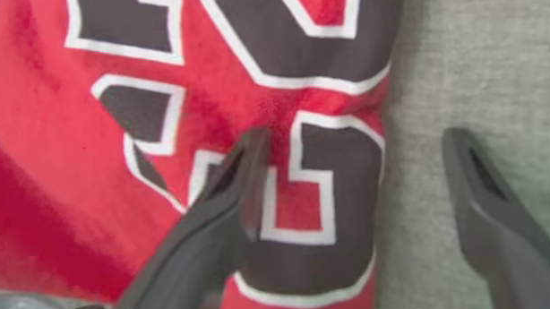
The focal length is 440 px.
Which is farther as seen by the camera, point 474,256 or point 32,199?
point 32,199

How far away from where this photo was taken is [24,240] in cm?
17.0

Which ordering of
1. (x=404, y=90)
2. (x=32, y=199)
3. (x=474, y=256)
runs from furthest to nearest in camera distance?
(x=32, y=199) → (x=404, y=90) → (x=474, y=256)

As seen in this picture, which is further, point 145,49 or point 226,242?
point 145,49

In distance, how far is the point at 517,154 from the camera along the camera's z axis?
0.279 ft

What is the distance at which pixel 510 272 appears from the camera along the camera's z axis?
67 mm

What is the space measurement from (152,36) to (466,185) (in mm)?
77

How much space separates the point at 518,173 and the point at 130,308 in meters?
0.07

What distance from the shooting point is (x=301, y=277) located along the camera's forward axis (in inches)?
4.13

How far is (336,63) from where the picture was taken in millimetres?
96

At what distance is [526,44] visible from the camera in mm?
80

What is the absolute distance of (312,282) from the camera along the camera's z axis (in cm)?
10.5

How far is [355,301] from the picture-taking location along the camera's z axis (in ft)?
0.36

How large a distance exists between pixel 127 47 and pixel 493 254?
0.09 m

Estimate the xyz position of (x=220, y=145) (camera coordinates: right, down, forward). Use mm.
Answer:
(-12, -2, 107)

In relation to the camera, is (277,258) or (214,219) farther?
(277,258)

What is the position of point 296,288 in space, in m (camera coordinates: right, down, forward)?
(0.005, 0.031, 0.105)

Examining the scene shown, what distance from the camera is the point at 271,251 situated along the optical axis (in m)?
0.11

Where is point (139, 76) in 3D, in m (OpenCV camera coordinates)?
(-0.031, -0.019, 0.108)

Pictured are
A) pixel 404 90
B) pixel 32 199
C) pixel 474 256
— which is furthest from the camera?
pixel 32 199

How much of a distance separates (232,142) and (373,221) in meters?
0.04

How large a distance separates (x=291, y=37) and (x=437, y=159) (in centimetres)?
4.4
